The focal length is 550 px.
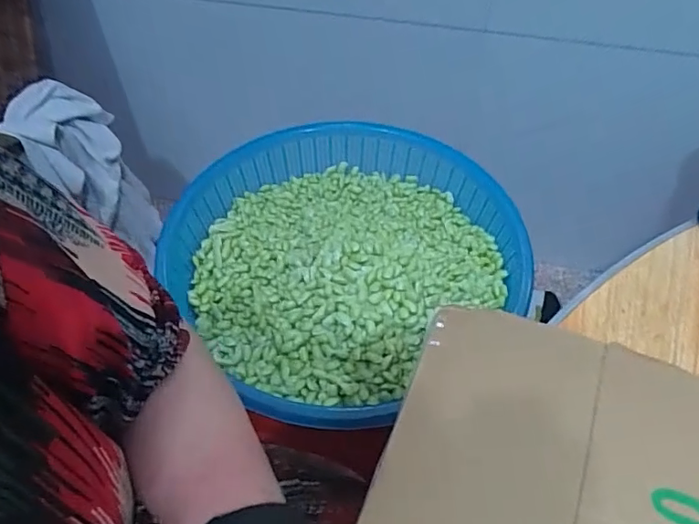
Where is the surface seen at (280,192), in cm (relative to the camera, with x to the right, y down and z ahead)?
(-9.0, -9.2, 72.0)

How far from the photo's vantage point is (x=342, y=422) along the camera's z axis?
0.498 m

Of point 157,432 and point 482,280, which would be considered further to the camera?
point 482,280

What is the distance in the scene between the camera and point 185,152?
1.230m

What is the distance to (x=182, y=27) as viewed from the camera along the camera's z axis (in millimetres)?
905

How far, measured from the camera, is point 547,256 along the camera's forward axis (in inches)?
50.32

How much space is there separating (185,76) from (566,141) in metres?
0.735

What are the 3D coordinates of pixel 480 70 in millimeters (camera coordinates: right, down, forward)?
(182, -266, 759)

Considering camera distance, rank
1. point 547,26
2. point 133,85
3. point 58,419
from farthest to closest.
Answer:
point 133,85
point 547,26
point 58,419

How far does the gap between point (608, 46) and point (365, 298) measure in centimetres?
59.0

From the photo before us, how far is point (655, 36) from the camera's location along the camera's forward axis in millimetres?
809

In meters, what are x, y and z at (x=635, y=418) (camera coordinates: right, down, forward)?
(0.181, 0.099, 0.345)

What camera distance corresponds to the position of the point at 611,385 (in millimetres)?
357

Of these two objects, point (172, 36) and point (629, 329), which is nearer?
point (629, 329)

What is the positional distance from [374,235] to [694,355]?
12.13 inches

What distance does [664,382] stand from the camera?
1.188 feet

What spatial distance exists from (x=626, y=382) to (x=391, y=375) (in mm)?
212

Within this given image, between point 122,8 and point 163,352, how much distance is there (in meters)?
0.833

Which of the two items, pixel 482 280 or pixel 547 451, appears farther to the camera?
pixel 482 280

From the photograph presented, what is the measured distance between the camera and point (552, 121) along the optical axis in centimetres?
96.5

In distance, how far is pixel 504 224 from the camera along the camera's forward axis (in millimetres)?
663

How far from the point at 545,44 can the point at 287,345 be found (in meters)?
0.543

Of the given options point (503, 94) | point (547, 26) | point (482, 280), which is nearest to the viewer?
point (482, 280)
